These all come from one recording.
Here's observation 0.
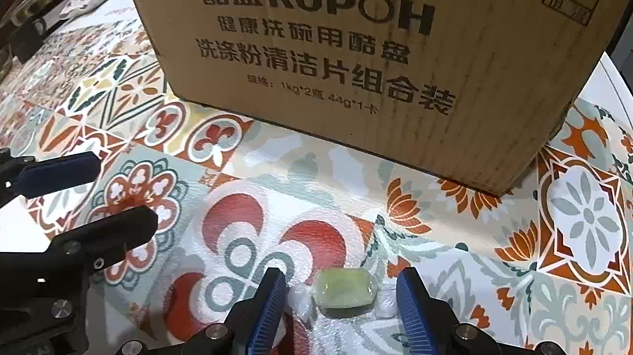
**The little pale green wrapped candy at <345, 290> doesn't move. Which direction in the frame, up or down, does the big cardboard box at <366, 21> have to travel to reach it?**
Down.

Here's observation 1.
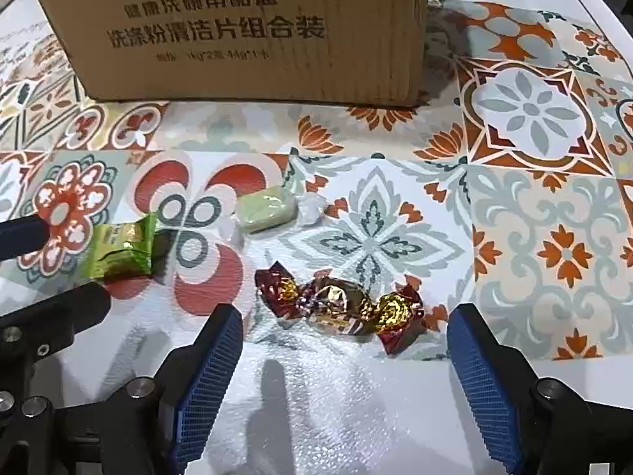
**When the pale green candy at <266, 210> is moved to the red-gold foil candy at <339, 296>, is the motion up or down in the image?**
Down.

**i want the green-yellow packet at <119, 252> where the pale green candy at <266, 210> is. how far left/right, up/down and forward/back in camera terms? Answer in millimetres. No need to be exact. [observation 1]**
Right 70mm, then up 19mm, then forward 13mm.

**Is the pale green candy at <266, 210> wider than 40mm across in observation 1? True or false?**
False.

